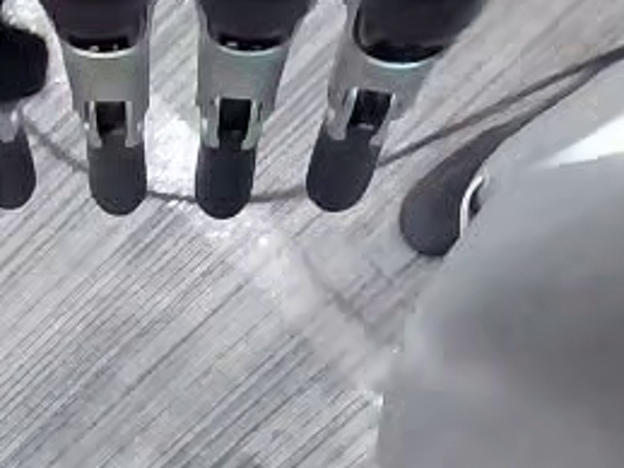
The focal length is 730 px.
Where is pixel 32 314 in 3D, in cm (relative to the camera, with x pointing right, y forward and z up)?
(-22.2, 55.5, -6.2)

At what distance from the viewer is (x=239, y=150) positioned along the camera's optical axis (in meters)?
0.181

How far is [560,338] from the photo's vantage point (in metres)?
0.192

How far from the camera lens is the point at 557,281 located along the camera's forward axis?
21.3 centimetres

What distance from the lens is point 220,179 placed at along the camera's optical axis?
192 mm

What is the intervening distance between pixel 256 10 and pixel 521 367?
132 millimetres

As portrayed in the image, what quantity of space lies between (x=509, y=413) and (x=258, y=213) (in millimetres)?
396

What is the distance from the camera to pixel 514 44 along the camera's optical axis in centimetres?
59.9

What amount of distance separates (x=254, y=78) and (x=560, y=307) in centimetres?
10.1

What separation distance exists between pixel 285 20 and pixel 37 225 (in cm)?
50.2

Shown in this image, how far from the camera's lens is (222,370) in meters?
0.554

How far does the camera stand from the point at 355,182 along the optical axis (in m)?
0.192

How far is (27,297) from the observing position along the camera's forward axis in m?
0.557

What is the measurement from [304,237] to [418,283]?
0.088 metres

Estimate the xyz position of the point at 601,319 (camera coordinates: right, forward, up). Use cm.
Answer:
(6.1, 18.1, -2.0)

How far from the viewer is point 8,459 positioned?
53.5 cm

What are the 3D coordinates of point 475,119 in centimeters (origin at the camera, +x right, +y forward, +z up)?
(11.0, 59.1, 7.9)
